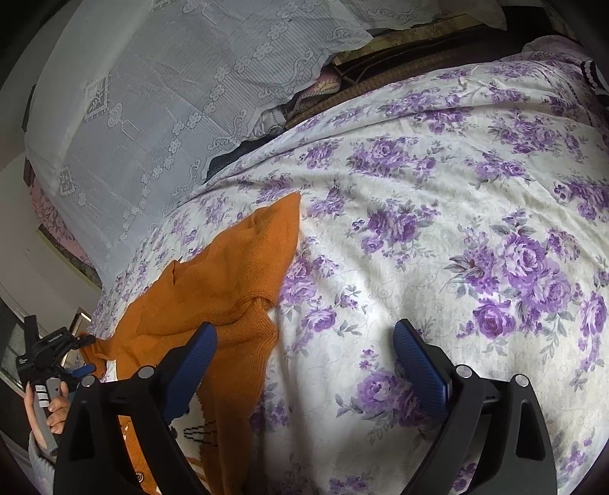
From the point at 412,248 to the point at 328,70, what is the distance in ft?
1.70

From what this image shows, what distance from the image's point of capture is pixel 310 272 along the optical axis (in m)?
0.17

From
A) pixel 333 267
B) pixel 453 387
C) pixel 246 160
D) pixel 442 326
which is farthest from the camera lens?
pixel 246 160

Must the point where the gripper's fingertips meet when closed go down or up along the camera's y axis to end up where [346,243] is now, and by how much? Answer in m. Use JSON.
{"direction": "up", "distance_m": 0.047}

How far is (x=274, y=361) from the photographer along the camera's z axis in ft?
0.44

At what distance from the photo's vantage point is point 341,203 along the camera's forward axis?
0.20 meters

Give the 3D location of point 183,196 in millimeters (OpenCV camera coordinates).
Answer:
(-412, -208, 693)

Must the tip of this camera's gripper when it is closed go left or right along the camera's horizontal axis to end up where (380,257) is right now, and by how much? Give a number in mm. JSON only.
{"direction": "right", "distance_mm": 44}

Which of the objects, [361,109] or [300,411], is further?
[361,109]

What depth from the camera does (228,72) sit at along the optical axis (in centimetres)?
41.4

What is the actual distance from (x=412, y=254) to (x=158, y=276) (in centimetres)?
44.7

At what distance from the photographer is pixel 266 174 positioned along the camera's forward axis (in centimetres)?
31.3

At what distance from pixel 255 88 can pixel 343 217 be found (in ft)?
1.57

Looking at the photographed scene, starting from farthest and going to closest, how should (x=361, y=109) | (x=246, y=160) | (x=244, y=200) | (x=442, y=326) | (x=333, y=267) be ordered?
(x=246, y=160) → (x=244, y=200) → (x=361, y=109) → (x=333, y=267) → (x=442, y=326)

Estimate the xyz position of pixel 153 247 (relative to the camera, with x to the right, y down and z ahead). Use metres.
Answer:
(-0.383, -0.029, 0.503)

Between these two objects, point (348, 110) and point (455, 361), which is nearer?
point (455, 361)

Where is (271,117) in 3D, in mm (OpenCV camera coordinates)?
(-86, -356, 509)

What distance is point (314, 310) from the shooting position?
13.9 cm

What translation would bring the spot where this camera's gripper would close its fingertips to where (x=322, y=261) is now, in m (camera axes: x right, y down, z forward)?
(0.010, -0.035, 0.037)

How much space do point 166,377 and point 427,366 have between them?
9.4 cm

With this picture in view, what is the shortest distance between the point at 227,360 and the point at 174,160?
0.69 meters

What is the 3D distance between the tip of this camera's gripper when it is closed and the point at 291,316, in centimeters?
1.8

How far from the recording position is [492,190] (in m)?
0.11

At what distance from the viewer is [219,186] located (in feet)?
1.47

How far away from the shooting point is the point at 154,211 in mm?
726

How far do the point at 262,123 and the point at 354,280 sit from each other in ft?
1.78

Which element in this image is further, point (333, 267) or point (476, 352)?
point (333, 267)
